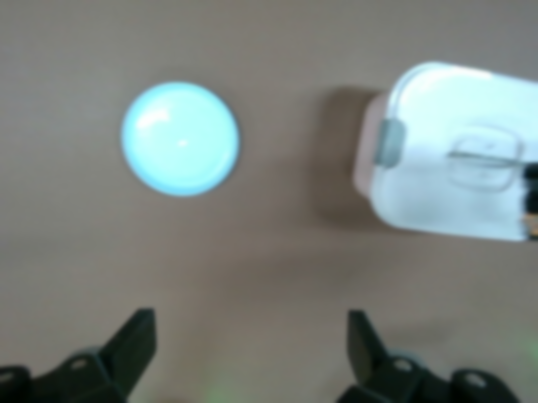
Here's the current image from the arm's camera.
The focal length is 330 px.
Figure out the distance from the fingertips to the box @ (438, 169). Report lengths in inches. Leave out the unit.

16.4

